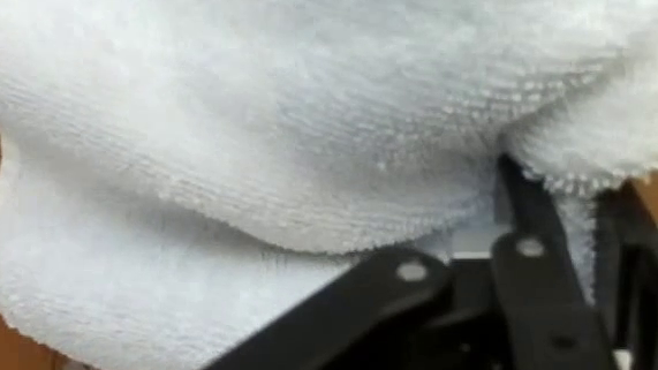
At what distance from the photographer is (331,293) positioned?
0.115 metres

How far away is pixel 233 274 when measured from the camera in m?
0.159

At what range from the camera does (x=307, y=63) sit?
0.466 feet

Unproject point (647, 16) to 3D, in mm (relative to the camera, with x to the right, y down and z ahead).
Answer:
(48, -25, 123)

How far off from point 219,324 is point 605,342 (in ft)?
0.264

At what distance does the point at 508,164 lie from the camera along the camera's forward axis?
148 mm

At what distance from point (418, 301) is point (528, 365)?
0.023 meters

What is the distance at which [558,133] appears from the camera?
0.437 ft

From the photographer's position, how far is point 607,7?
123 mm

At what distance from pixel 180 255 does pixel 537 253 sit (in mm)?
71

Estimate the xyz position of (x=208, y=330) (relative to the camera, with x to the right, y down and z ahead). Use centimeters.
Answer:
(-2.1, 2.6, 15.9)

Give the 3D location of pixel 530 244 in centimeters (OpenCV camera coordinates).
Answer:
(3.0, 0.9, 12.5)

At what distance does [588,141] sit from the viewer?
0.132 metres

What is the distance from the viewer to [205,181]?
0.153 metres

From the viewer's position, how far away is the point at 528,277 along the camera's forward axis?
0.116m
